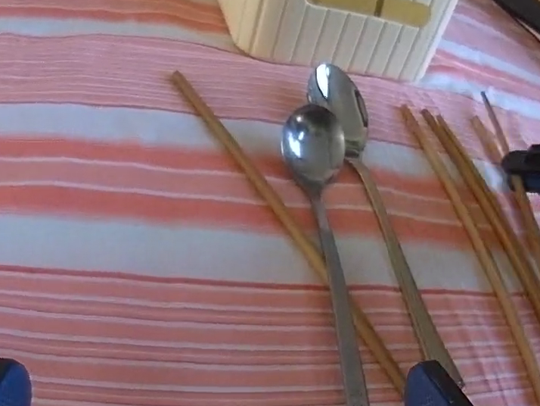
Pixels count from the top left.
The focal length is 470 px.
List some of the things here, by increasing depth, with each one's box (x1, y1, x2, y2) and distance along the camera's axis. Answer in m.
- wooden chopstick: [170, 71, 405, 397], 0.179 m
- silver metal spoon: [307, 64, 464, 386], 0.260 m

